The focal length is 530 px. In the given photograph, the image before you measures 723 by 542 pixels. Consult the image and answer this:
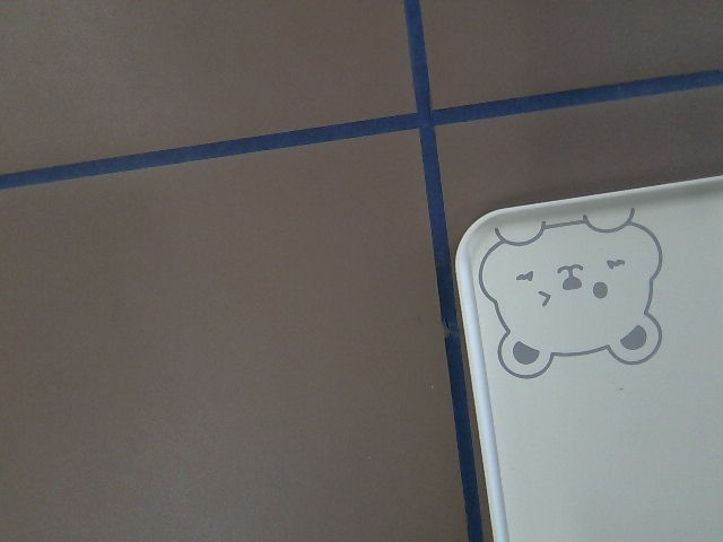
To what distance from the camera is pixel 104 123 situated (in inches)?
13.72

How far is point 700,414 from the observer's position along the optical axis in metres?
0.329

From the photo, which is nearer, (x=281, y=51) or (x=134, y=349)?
(x=281, y=51)

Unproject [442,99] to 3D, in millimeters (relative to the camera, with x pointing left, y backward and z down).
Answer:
(-51, -332, -110)

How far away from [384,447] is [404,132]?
20.7 centimetres

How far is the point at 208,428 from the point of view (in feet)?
1.176

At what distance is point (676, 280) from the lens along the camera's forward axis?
32.7 cm

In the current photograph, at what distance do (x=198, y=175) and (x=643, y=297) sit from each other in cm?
29.6

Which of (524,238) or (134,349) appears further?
(134,349)

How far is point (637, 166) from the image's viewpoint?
326 millimetres

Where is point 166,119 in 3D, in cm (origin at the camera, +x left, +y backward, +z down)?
(12.8, -34.5, -10.2)

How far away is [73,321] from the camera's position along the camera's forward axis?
0.360 metres

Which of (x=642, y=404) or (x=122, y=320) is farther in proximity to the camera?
(x=122, y=320)

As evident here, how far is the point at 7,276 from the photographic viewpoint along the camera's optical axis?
0.361 meters

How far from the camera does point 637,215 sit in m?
0.326

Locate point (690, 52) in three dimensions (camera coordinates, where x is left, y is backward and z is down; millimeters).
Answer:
(-201, -319, -136)

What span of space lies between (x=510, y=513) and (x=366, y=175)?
23.8cm

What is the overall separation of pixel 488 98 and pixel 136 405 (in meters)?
0.310

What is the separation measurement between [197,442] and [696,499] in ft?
1.076

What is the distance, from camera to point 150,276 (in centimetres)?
35.4

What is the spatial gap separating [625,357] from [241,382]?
0.249m
